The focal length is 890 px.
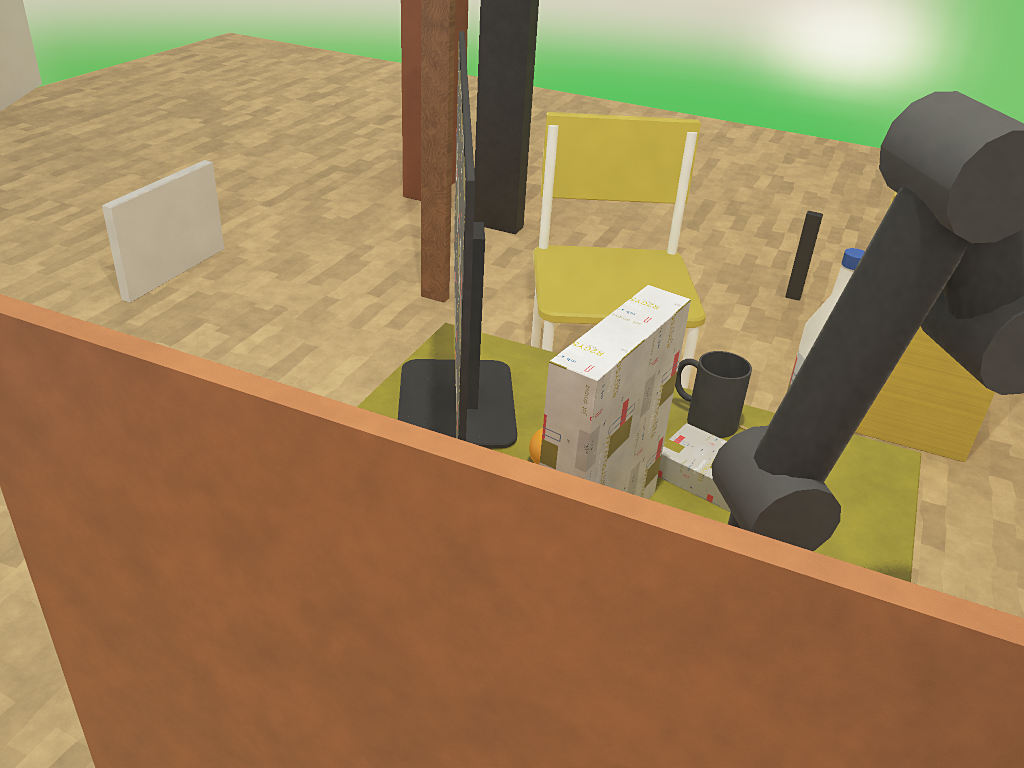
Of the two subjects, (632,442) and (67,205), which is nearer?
(632,442)

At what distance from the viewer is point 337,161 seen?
439.6 centimetres

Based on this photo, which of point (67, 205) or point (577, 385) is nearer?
point (577, 385)

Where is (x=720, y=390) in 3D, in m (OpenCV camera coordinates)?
(0.292, 0.009, 1.255)

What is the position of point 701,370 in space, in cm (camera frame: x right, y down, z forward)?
(26.8, -1.9, 126.6)

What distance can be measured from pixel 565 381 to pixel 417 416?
1.423 feet

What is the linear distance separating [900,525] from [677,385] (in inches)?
14.19

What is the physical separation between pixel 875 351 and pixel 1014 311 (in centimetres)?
11.6

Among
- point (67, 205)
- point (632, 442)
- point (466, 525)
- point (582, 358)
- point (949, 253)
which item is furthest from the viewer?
point (67, 205)

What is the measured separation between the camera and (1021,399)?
2936 mm

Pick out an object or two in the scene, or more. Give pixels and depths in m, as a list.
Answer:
- box (616,394): 0.934 m
- monitor (438,375): 1.378 m

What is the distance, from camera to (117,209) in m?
2.958

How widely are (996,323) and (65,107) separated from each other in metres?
5.169

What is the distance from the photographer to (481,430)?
4.155 feet

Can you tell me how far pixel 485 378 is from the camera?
137.8cm

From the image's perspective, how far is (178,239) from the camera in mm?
3263

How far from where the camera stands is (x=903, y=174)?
2.430 ft

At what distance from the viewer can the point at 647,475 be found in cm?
113.3
